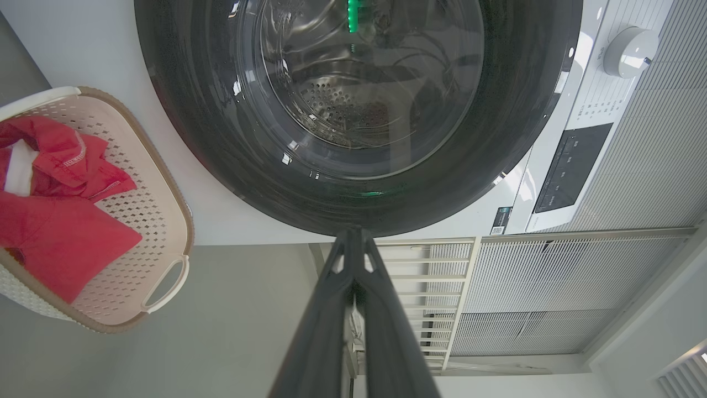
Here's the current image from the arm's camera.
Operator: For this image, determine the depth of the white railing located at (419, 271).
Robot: ~1.818 m.
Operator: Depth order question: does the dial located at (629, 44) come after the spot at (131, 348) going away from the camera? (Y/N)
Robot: N.
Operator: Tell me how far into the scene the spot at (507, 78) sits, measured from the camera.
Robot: ~0.309 m.
